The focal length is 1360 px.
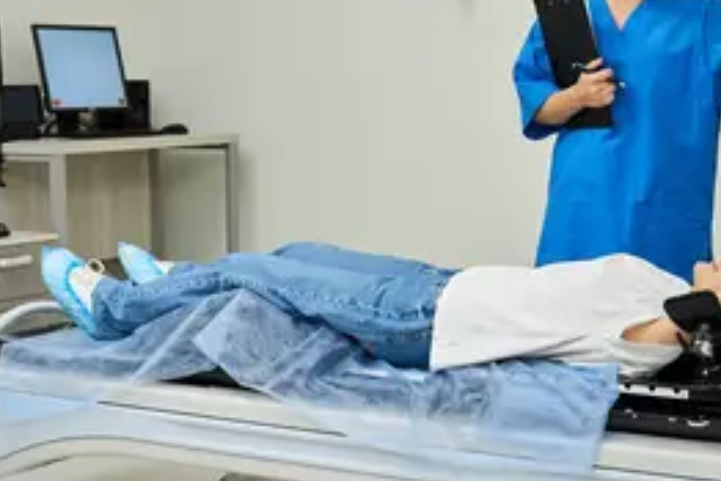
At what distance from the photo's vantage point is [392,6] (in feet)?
15.3

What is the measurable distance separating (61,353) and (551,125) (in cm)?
114

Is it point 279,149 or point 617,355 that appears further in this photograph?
point 279,149

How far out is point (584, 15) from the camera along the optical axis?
9.55ft

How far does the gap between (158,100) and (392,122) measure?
1064 millimetres

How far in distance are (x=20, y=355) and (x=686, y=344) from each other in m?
1.33

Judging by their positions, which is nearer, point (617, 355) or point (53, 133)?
point (617, 355)

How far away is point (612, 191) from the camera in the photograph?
2.94 m

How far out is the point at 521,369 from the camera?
2.30 m

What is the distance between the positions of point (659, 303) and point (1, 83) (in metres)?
2.84

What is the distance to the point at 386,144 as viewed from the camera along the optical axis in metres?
4.73

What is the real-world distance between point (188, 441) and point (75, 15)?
9.21 ft

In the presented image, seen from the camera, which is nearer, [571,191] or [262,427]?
[262,427]

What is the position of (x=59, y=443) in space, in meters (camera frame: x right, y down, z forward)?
(-0.57, 0.39, 2.71)

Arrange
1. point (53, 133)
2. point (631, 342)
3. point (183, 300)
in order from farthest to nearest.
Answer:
point (53, 133)
point (183, 300)
point (631, 342)

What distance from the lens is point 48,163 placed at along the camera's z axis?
179 inches

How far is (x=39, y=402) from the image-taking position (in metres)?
2.73

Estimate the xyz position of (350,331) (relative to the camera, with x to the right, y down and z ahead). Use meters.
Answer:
(-0.02, 0.17, 2.52)

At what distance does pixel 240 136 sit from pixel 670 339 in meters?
3.04

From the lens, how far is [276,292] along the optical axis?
102 inches

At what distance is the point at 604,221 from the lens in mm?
2949

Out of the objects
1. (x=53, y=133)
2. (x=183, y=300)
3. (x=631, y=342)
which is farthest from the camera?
(x=53, y=133)

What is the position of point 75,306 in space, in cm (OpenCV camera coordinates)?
(-57, 13, 282)
